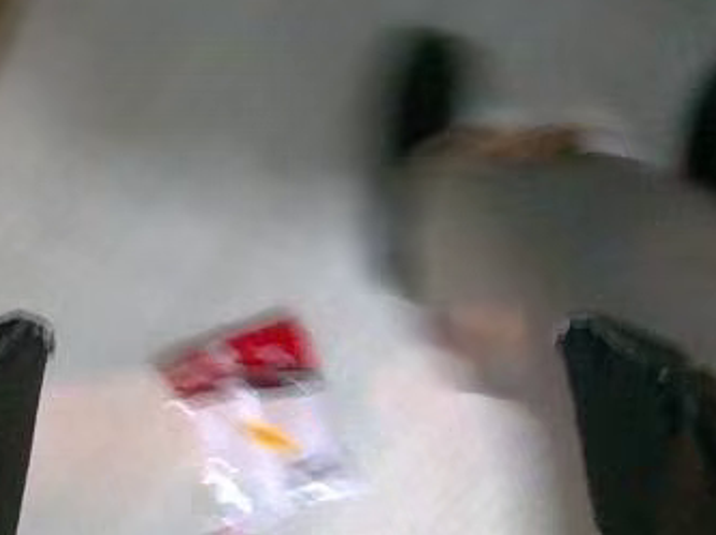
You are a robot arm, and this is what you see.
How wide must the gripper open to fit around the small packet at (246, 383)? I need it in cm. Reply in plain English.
The small packet at (246, 383): about 9.9 cm.
